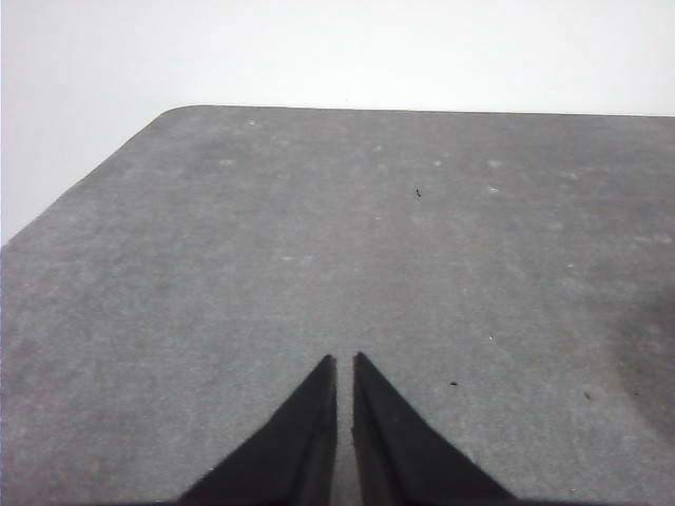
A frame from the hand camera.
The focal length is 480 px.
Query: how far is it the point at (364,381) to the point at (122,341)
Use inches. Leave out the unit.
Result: 9.6
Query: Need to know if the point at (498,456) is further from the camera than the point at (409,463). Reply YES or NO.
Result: YES
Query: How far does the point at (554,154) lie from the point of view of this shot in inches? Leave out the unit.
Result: 22.6
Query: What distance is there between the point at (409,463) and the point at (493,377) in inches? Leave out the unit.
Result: 8.7
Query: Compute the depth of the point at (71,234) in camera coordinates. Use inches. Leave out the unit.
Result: 16.0
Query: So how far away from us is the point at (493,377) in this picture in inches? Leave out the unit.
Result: 10.9
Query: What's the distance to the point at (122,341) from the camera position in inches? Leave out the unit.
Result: 11.8
